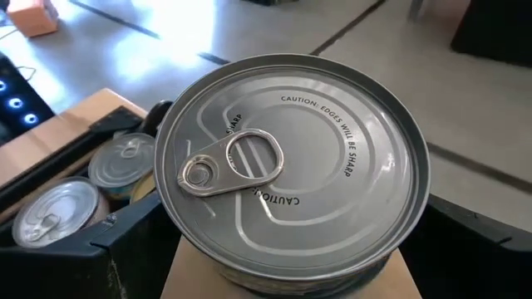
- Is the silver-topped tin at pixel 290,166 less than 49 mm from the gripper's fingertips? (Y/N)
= Y
